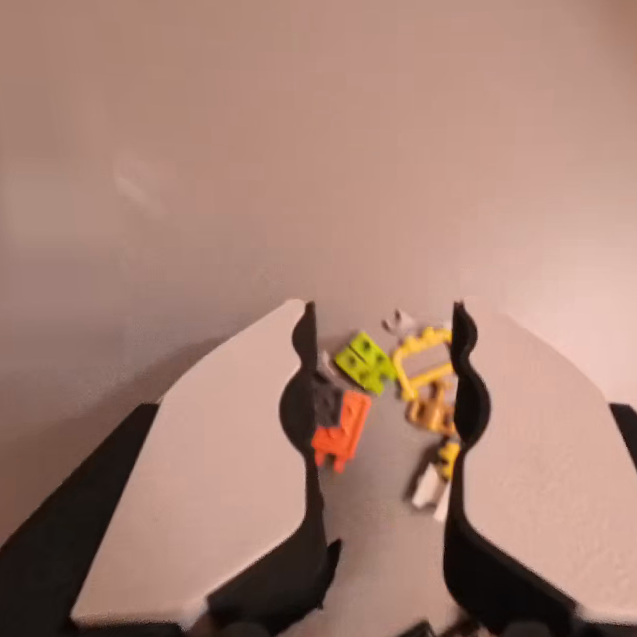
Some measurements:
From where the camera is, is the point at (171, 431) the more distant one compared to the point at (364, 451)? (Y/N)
N

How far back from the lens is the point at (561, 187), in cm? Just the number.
21.4

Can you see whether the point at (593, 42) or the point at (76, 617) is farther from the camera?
point at (593, 42)

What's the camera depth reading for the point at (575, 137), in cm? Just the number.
21.6

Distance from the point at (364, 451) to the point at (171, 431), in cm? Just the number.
12.8

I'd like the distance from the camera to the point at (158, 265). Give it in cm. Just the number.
21.6

